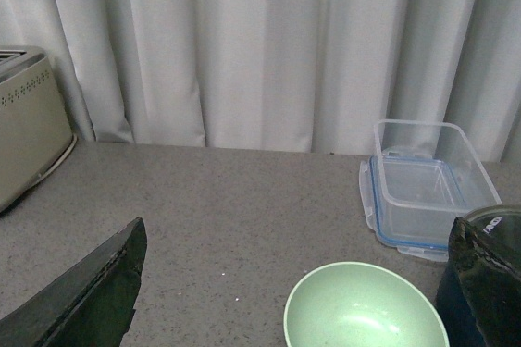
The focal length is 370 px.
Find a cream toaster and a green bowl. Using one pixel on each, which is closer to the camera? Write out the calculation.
Cream toaster: pixel (18, 135), depth ≈ 51.8 cm
Green bowl: pixel (353, 311), depth ≈ 36.0 cm
Comparison: 36.0 < 51.8
Answer: green bowl
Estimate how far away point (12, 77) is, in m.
0.508
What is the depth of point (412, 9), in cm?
53.5
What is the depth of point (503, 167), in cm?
60.4
